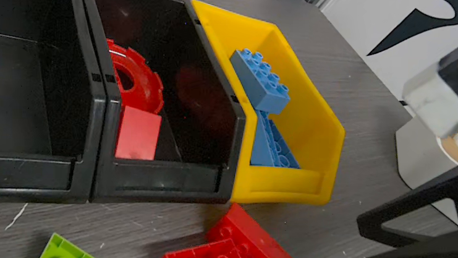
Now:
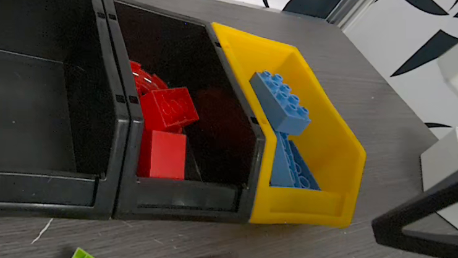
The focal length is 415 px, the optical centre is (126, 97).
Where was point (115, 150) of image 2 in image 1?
[91, 131]
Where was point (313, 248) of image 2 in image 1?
[292, 226]
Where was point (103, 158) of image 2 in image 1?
[79, 139]
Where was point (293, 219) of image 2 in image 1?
[273, 198]
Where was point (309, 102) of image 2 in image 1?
[289, 80]
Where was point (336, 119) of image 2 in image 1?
[316, 97]
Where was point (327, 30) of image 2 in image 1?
[305, 9]
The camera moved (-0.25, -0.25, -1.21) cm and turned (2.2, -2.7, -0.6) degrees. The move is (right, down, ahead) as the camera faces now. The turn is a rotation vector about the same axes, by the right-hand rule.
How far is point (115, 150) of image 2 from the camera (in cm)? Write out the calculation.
Same point in image 1: (91, 131)
Lens distortion: small
Corrected for the turn = (91, 131) rotated by (-2.2, 2.7, 0.6) degrees = (110, 147)
Disparity in x = 110 − 115 = -5 px, too small to triangulate
Depth ≈ 27.7 cm
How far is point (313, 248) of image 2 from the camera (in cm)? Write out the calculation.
Same point in image 1: (292, 226)
Lens distortion: small, but non-square pixels can throw off triangulation
Depth ≈ 39.0 cm
